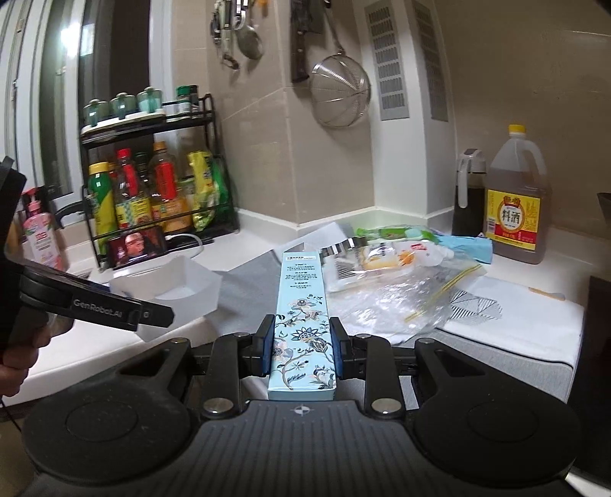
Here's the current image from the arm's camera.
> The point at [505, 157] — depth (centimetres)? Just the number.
41.8
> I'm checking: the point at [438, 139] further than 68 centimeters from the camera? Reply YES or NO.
NO
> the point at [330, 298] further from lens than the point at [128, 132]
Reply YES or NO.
NO
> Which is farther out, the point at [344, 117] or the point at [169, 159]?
point at [169, 159]
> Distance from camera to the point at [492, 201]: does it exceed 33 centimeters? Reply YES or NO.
YES
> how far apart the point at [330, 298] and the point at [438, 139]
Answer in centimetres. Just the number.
43.7
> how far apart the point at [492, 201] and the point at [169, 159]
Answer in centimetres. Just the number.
76.5
